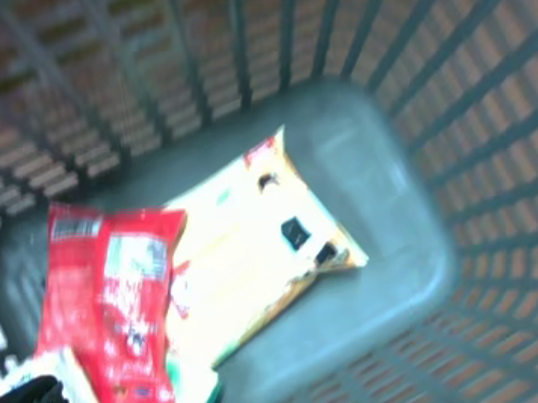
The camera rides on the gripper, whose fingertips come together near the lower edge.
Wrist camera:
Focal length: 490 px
Q1. Tell me whether the packet at pixel (x=263, y=239) or the barcode at pixel (x=68, y=227) is closer to the end effector's fingertips.
A1. packet

